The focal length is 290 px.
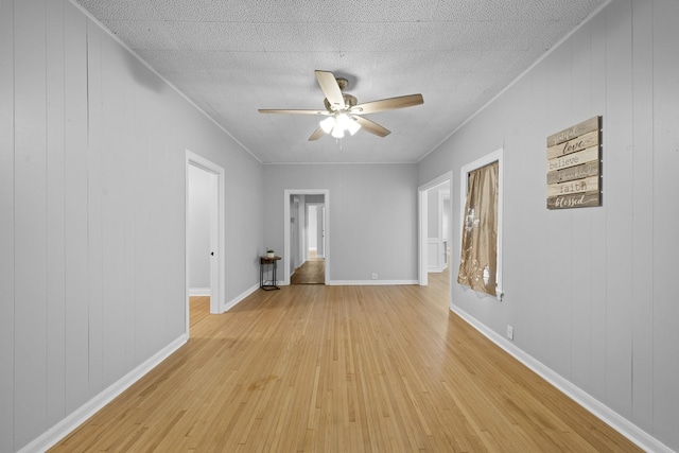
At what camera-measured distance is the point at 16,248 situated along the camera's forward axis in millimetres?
1456

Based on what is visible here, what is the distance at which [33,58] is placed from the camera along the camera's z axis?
1.55m

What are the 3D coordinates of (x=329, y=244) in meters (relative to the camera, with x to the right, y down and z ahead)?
(-0.21, 0.38, 6.22)

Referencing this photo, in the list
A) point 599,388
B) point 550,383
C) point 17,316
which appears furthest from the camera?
point 550,383

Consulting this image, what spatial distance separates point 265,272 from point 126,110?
432cm

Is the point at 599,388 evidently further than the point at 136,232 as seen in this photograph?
No

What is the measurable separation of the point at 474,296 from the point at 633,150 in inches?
93.0

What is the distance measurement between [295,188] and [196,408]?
4.75 meters

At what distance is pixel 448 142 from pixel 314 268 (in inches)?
219

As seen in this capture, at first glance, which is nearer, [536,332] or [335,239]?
[536,332]

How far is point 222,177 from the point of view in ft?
13.7

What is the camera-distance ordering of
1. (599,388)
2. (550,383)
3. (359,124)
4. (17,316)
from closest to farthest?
1. (17,316)
2. (599,388)
3. (550,383)
4. (359,124)

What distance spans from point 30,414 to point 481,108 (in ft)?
14.6

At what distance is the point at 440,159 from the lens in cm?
489

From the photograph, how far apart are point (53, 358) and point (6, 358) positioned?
258 millimetres

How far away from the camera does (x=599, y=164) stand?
189cm

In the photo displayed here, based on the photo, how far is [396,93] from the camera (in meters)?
3.06

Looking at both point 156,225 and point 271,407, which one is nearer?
point 271,407

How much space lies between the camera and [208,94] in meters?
3.10

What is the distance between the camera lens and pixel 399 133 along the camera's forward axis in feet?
14.3

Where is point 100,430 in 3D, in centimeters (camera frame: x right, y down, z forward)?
(-144, 123, 177)

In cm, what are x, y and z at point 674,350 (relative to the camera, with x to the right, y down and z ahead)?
(168, 62, 148)

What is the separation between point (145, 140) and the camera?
251 centimetres
